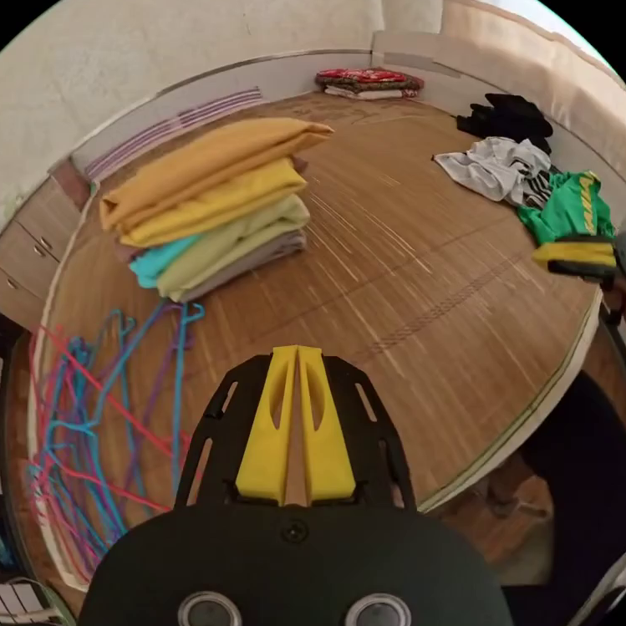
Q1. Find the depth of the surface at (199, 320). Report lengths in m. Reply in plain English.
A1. Along the camera's viewing axis, the surface at (199, 320) is 0.339 meters out.

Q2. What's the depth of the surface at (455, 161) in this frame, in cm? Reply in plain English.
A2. The surface at (455, 161) is at a depth of 54.4 centimeters.

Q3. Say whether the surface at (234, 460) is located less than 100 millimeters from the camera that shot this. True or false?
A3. true

